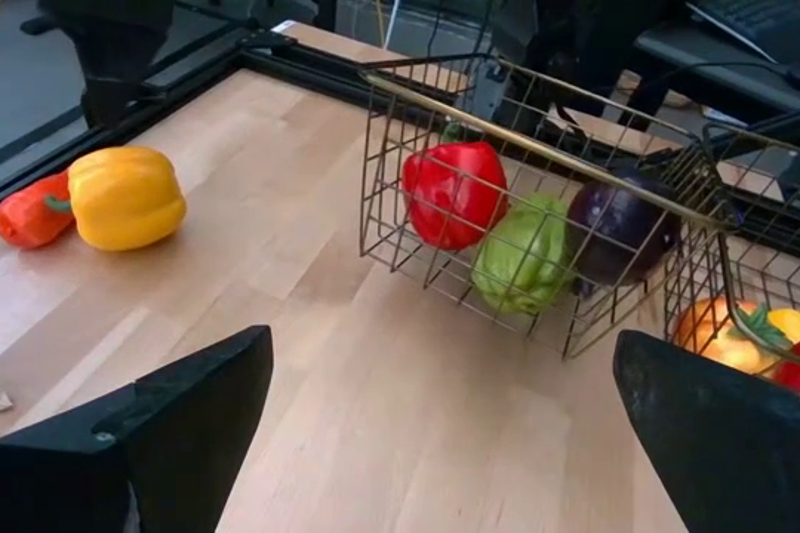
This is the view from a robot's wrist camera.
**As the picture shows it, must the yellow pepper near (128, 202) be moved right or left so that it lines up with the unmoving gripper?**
Right.

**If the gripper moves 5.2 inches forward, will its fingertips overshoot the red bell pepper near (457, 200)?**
No.

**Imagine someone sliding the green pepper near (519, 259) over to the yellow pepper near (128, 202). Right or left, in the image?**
Left.

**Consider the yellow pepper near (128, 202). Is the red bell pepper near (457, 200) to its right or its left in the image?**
Right.

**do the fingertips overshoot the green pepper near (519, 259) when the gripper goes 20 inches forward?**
Yes.

